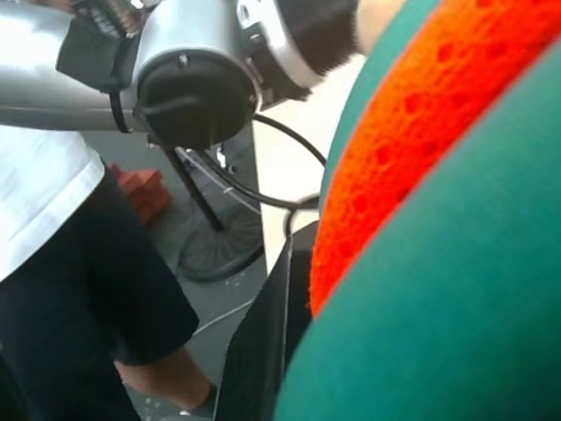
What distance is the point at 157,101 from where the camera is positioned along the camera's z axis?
256 millimetres

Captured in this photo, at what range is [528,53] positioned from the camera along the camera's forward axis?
5.6 cm

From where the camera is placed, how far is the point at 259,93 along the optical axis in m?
0.268

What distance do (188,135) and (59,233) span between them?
0.508 m

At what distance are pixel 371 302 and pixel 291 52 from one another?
214 mm

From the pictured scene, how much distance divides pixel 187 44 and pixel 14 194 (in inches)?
19.56

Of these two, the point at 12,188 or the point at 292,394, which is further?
the point at 12,188

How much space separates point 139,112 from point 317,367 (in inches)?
9.12

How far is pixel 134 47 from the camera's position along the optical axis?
0.891 ft

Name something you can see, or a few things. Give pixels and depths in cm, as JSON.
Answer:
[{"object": "white shirt", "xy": [4, 194], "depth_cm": 63.0}]

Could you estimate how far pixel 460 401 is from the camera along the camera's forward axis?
5.3 cm

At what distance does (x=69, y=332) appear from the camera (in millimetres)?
706

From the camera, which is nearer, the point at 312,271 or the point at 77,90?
the point at 312,271

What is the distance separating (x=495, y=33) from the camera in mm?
57

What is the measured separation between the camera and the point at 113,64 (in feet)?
0.894

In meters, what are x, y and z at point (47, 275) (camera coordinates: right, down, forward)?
(-0.319, 0.089, 0.686)

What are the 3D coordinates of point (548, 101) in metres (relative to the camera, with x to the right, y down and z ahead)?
(0.029, -0.012, 0.049)

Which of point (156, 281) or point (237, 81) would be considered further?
point (156, 281)
